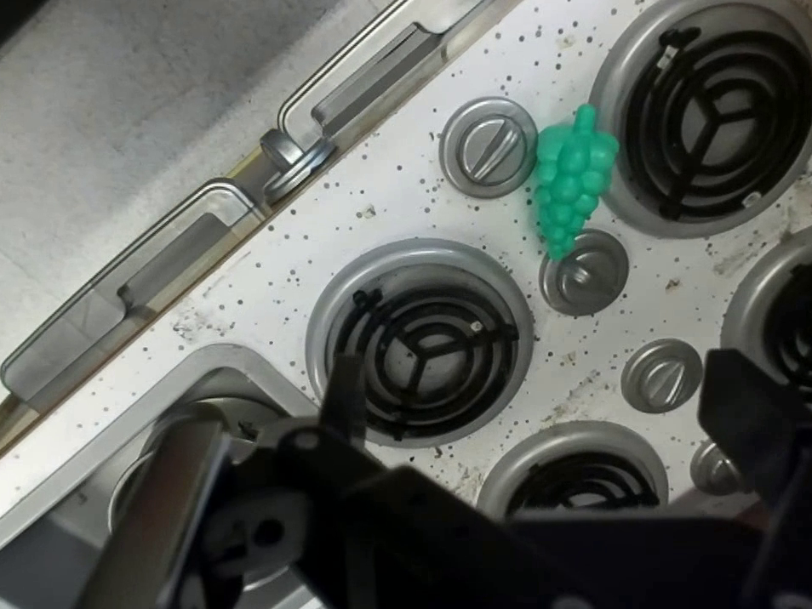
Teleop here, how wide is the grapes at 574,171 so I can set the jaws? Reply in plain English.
Somewhere near 40 mm.
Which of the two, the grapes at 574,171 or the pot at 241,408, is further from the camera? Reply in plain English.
I'd go with the pot.
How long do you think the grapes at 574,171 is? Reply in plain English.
Approximately 84 mm.
